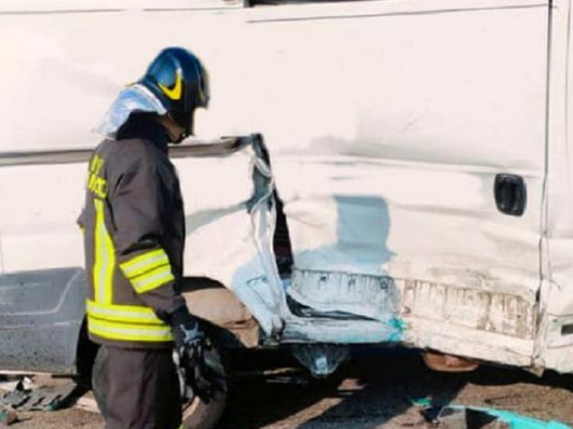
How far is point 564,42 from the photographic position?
164 inches

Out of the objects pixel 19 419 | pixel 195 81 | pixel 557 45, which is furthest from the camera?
pixel 19 419

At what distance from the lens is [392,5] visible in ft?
14.3

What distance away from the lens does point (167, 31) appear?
14.5ft

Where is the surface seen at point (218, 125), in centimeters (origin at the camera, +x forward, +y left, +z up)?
(452, 32, 42)

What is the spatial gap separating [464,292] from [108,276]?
1.85 meters

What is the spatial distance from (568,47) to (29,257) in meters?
2.58

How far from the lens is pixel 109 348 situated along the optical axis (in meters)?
3.43

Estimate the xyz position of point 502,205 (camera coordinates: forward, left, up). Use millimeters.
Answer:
(4333, -956, 40)

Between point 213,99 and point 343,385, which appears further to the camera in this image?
point 343,385

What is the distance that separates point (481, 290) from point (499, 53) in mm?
1076

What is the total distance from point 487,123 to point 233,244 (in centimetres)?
127

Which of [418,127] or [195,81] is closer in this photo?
[195,81]

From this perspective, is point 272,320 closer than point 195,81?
No

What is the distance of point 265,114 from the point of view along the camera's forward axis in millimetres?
4517

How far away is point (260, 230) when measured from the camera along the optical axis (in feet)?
14.8

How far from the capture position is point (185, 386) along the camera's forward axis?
3.58 meters

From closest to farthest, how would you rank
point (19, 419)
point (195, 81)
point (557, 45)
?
point (195, 81)
point (557, 45)
point (19, 419)

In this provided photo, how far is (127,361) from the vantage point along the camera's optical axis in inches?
133

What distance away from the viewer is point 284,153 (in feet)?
15.0

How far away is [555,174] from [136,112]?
1911 mm

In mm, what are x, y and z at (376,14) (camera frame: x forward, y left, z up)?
(4373, -401, 900)

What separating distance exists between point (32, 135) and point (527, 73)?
222cm
